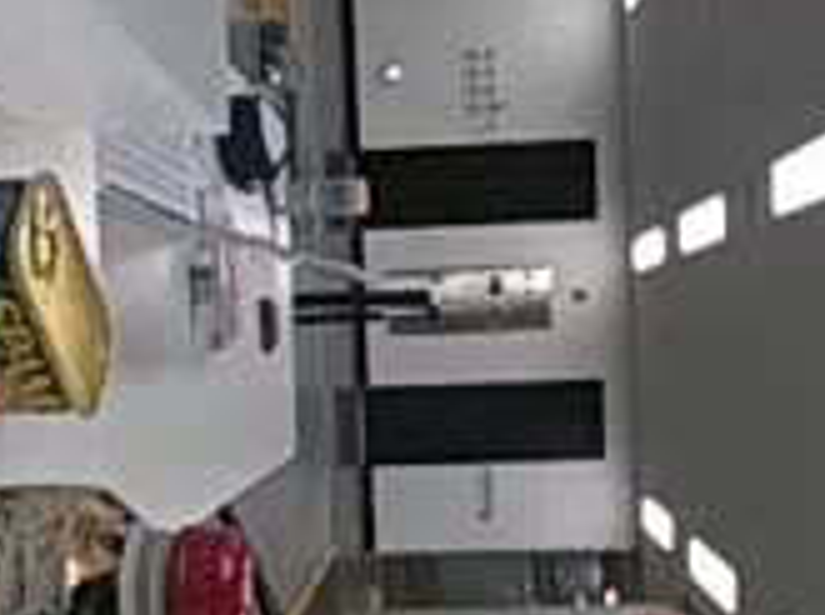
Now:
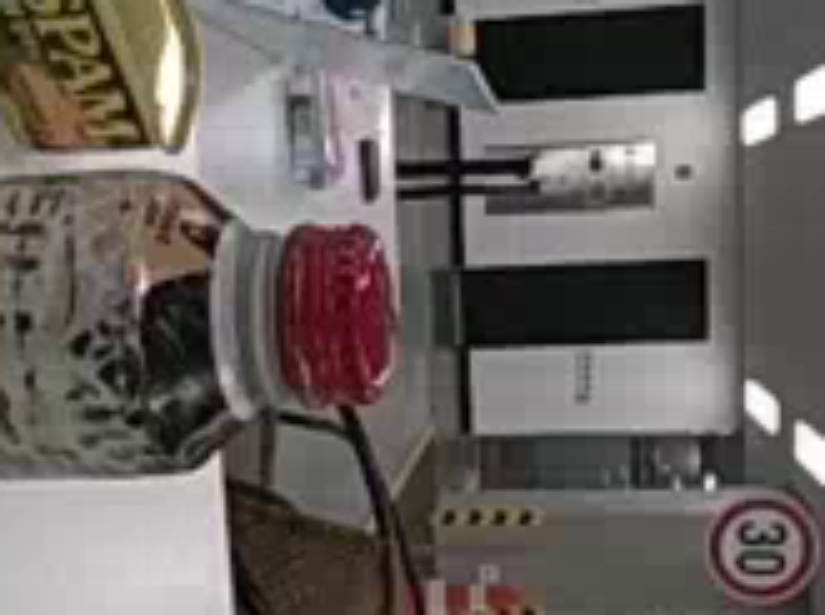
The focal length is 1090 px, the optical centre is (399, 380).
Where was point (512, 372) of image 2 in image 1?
[414, 490]
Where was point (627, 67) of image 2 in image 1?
[523, 197]
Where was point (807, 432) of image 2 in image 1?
[701, 549]
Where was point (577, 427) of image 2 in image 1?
[478, 545]
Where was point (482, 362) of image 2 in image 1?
[385, 480]
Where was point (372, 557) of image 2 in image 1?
out of view
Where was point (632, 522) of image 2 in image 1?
out of view
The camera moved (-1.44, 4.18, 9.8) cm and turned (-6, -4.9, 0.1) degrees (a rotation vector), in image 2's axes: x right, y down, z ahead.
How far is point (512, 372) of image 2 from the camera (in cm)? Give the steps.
Same point in image 1: (414, 490)
Lens distortion: small
Without the rotation = (414, 490) rotated by (6, 4.9, -0.1) degrees = (507, 376)
Shift in x = 507 − 512 = -5 px, too small to triangulate
Estimated depth ≈ 984.4 cm
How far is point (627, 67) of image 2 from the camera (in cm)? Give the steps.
Same point in image 1: (523, 197)
Lens distortion: small
Without the rotation = (523, 197) rotated by (6, 4.9, -0.1) degrees = (622, 73)
Shift in y = 73 − 67 = 6 px, too small to triangulate
Estimated depth ≈ 910.9 cm
